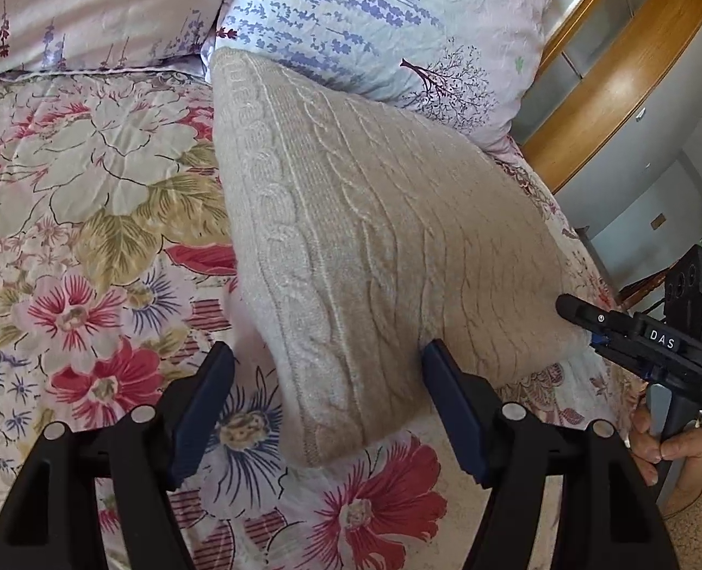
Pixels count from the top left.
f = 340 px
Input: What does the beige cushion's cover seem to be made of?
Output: Cable-knit fabric
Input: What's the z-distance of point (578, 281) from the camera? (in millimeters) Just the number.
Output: 356
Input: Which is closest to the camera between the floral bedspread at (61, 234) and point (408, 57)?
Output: floral bedspread at (61, 234)
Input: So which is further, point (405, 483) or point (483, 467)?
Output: point (405, 483)
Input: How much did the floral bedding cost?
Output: I can't tell from the photo how much the floral bedding cost.
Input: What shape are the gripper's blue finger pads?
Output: The blue finger pads look roughly rectangular with rounded ends.
